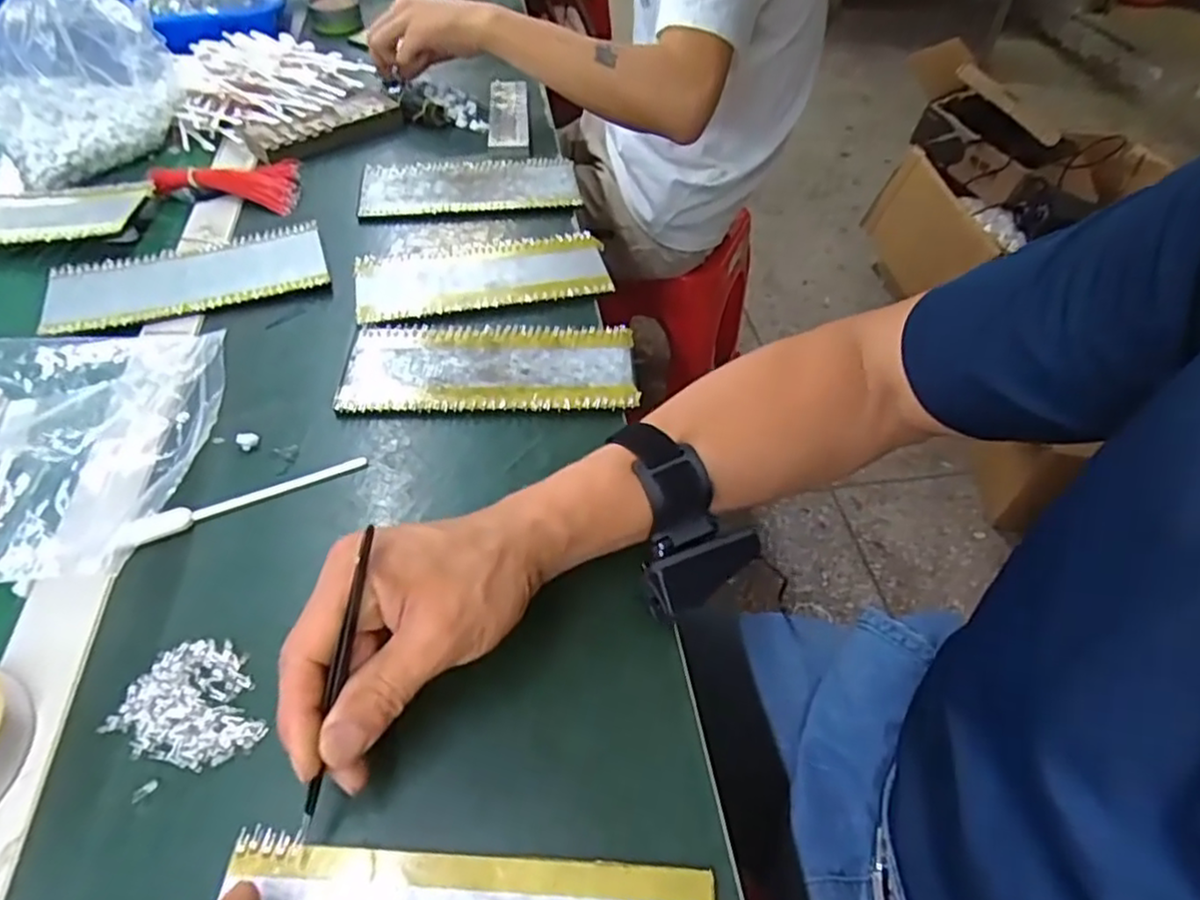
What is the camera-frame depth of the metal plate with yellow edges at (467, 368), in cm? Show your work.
Opposite edges: (343, 372), (632, 368)
Actual span across the view ≈ 20.8 cm
Span in the image = sqrt((632 - 343)^2 + (372 - 368)^2) = 289 px
Focal length ≈ 680 px
Depth = focal length * actual span / span in the image = 680 * 20.8 / 289 = 48.9 cm
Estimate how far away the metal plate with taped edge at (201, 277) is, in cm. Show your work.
Opposite edges: (43, 305), (323, 255)
Actual span across the view ≈ 22.6 cm
Span in the image = sqrt((323 - 43)^2 + (305 - 255)^2) = 284 px
Depth = focal length * actual span / span in the image = 680 * 22.6 / 284 = 54.1 cm
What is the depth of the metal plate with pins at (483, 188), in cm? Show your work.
Opposite edges: (359, 193), (576, 182)
Actual span across the view ≈ 20.8 cm
Span in the image = sqrt((576 - 359)^2 + (193 - 182)^2) = 217 px
Depth = focal length * actual span / span in the image = 680 * 20.8 / 217 = 65.2 cm
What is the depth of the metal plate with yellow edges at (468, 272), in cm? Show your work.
Opposite edges: (355, 293), (604, 264)
Actual span across the view ≈ 20.6 cm
Span in the image = sqrt((604 - 355)^2 + (293 - 264)^2) = 251 px
Depth = focal length * actual span / span in the image = 680 * 20.6 / 251 = 55.8 cm
